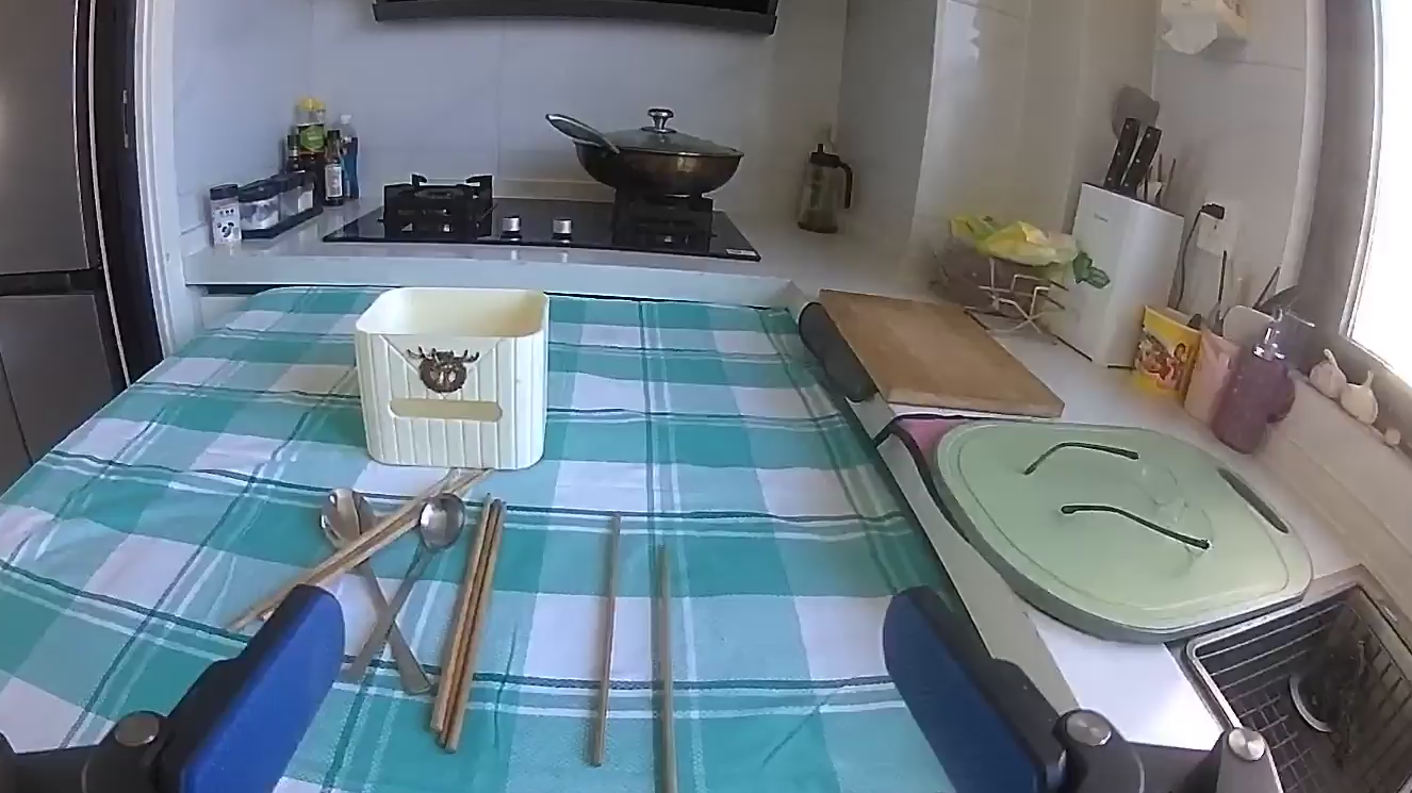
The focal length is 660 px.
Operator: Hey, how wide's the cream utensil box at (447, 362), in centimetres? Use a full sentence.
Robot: Width-wise, the cream utensil box at (447, 362) comes in at 15.8 cm.
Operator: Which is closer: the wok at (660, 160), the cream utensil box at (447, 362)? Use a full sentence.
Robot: Comparing how far the wok at (660, 160) and the cream utensil box at (447, 362) are from the camera, the nearer is the cream utensil box.
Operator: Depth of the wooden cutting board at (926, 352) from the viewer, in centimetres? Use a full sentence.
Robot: From where the picture was taken, the wooden cutting board at (926, 352) is about 66.3 cm away.
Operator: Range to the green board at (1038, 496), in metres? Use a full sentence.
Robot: The z-distance from the camera to the green board at (1038, 496) is 0.417 m.
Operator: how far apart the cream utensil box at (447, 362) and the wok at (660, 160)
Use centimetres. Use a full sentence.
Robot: The segment joining the cream utensil box at (447, 362) and the wok at (660, 160) has a length of 69.1 cm.
